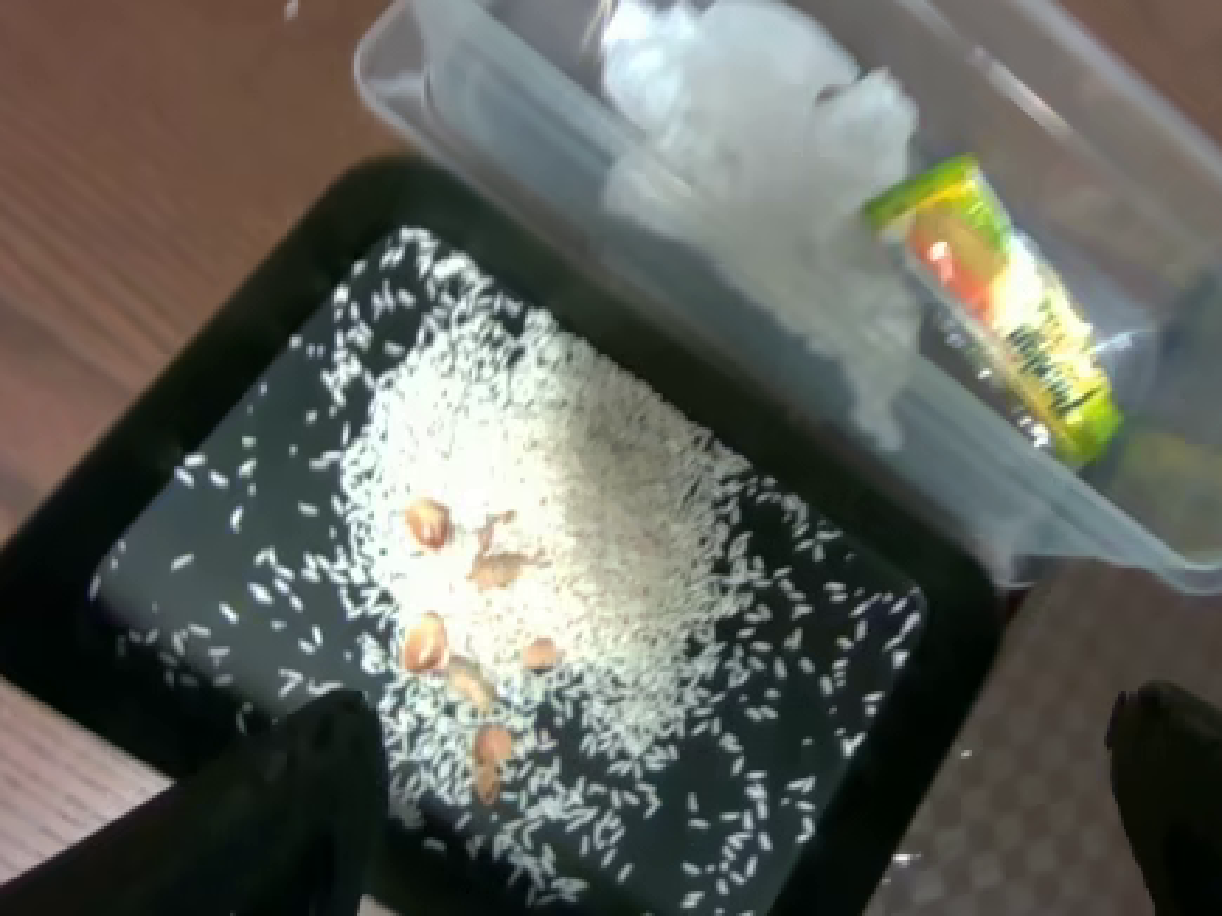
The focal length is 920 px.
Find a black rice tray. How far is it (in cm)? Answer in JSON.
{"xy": [184, 608], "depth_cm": 28.4}
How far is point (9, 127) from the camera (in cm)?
29.5
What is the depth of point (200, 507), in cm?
28.9
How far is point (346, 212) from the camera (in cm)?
30.2
